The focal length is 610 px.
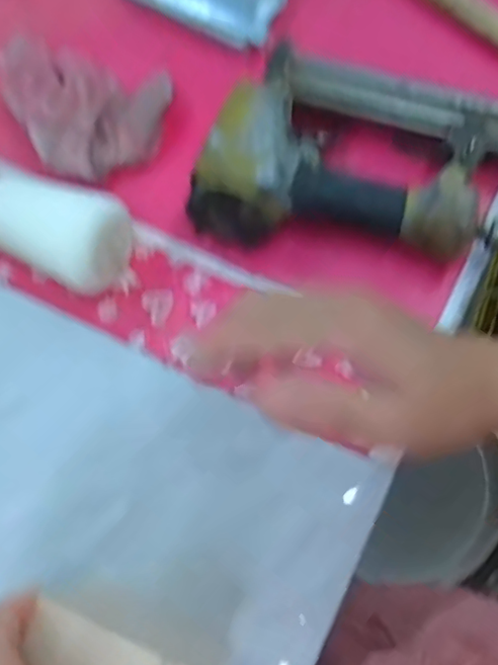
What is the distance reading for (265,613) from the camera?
0.370 metres

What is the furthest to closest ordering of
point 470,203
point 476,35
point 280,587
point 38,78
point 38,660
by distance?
1. point 476,35
2. point 38,78
3. point 470,203
4. point 280,587
5. point 38,660

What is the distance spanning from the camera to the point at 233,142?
0.422m

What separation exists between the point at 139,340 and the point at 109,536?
0.135m

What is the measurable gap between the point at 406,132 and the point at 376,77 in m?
0.047

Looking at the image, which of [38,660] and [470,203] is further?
[470,203]

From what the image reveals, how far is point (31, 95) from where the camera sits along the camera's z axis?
1.510 ft

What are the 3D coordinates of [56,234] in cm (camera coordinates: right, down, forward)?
(-12.7, -6.4, 41.9)

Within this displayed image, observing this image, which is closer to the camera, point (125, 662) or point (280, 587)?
point (125, 662)

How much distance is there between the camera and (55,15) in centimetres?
55.5

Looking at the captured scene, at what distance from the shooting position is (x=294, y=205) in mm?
433

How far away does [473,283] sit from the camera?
1.456 ft

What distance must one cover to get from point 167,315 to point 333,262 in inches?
5.00

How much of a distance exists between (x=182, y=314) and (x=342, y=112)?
195 millimetres

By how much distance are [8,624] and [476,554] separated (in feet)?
2.133

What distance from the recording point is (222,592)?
0.370 meters

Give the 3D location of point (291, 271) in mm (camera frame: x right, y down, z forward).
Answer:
(32, -45, 461)

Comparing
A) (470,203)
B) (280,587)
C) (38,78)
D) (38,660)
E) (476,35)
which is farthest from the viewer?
(476,35)

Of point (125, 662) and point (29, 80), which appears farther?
point (29, 80)

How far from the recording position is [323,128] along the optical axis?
0.483 m

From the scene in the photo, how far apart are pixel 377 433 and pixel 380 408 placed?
0.012 m

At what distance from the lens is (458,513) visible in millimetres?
752

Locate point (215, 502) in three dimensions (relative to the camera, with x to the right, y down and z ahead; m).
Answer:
(-0.022, 0.109, 0.390)
